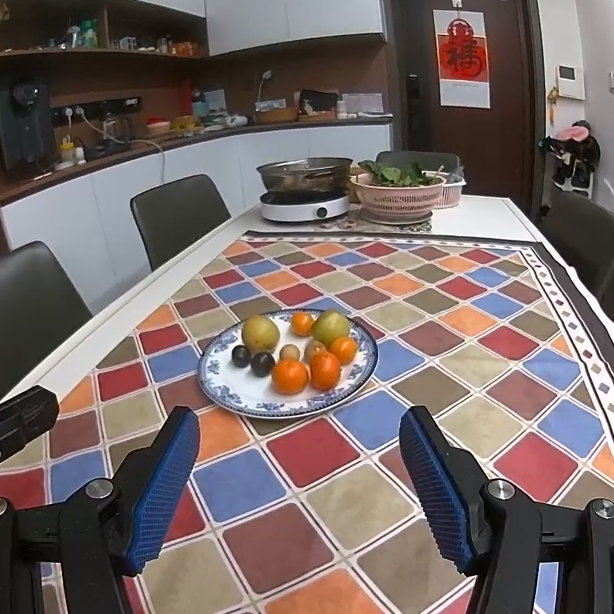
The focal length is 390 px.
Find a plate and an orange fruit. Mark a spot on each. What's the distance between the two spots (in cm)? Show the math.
Plate: at (236, 390), depth ≈ 42.5 cm
Orange fruit: at (326, 370), depth ≈ 40.3 cm
Gap in the image plane ≈ 10.3 cm
Depth gap = 42.5 − 40.3 = 2.2 cm
Total distance = √(gap in the image plane² + depth gap²) = √(10.3² + 2.2²) = 10.5 cm
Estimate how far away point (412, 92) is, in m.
2.104
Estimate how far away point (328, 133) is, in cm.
196.8
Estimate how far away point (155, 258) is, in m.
1.007
